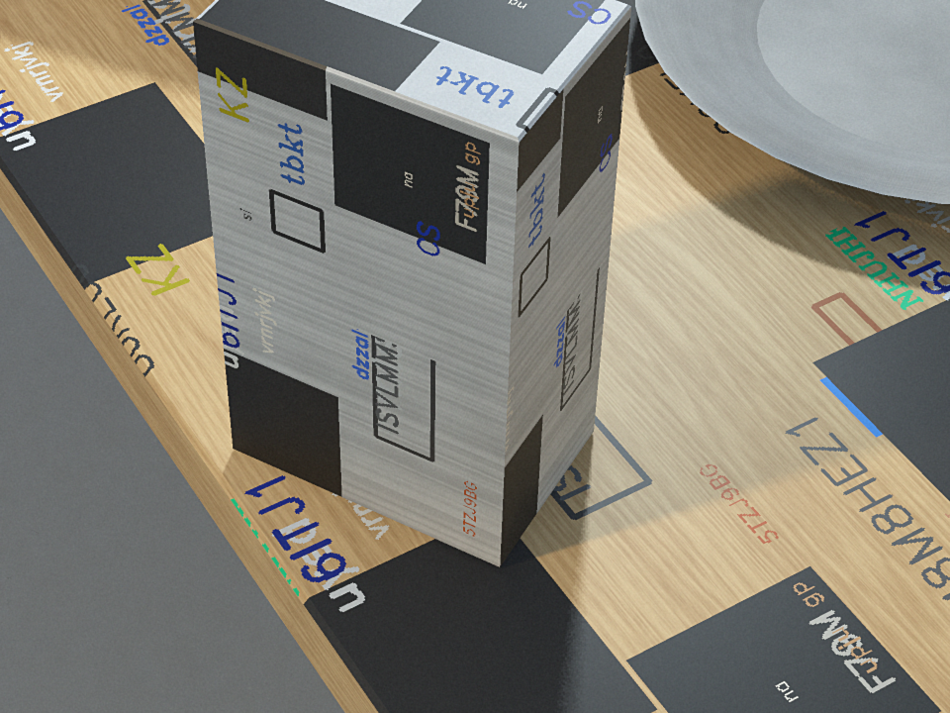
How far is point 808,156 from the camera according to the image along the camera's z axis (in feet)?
2.466

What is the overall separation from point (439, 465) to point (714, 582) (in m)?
0.091

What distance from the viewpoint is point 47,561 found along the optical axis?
5.201ft

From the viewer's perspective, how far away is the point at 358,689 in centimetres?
62.2

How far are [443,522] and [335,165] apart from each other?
13.1 cm

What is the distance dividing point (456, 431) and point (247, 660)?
948 millimetres

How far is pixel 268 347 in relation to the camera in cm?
63.2

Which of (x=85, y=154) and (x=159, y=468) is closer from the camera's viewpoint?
(x=85, y=154)

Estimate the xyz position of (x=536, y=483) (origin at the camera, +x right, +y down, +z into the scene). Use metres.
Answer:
(0.019, 0.038, 0.649)

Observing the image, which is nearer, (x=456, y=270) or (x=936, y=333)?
(x=456, y=270)

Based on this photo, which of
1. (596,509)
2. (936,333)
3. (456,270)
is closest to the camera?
(456,270)

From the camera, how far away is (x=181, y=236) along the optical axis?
745mm

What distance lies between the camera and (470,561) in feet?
2.128

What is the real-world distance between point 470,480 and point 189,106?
23.5 cm

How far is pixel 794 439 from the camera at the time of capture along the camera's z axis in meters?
0.685

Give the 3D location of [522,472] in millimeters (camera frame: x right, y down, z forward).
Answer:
(14, 34, 631)

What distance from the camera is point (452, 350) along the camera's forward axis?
0.591 metres
